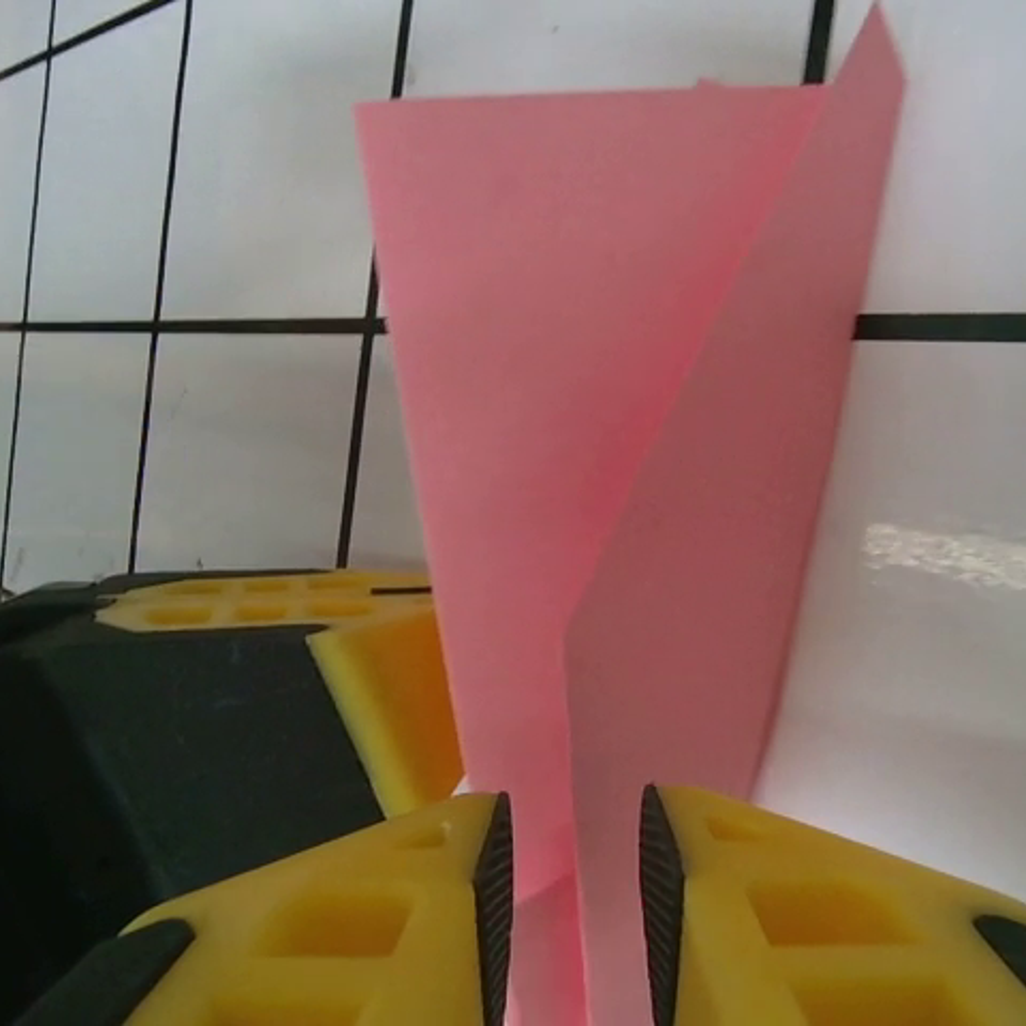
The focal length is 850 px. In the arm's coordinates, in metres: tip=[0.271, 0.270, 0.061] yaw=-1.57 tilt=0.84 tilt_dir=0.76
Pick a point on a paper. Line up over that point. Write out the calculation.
Paper: pixel (625, 276)
Spot straight below the gripper: (765, 766)
Gap right in the picture ≈ -0.007 m
Gap up in the picture ≈ 0.073 m
Picture right, in the arm's axes = (cos(yaw), sin(yaw)) = (cos(-1.57), sin(-1.57)) = (0.001, -1.000)
Picture up, in the arm's axes = (-sin(yaw), cos(yaw)) = (1.000, 0.001)
Move = gap right · picture right + gap up · picture up = -0.007 · (0.001, -1.000) + 0.073 · (1.000, 0.001) = (0.073, 0.007) m
New position = tip + move = (0.271, 0.270) + (0.073, 0.007) = (0.344, 0.277) m
Length of the move = √(0.073² + 0.007²) = 0.073 m
Lined up before the move (within 0.02 m)? 0.073 ≥ 0.02, so no
